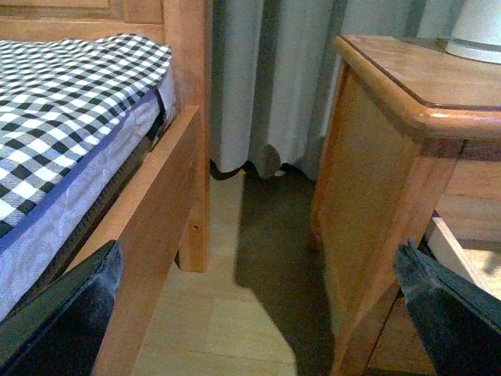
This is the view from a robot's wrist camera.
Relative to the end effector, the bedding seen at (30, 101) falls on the left.
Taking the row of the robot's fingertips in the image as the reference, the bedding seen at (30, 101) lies above it.
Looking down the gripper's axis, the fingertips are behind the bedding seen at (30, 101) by 206 mm.
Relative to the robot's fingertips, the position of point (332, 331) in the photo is lower.
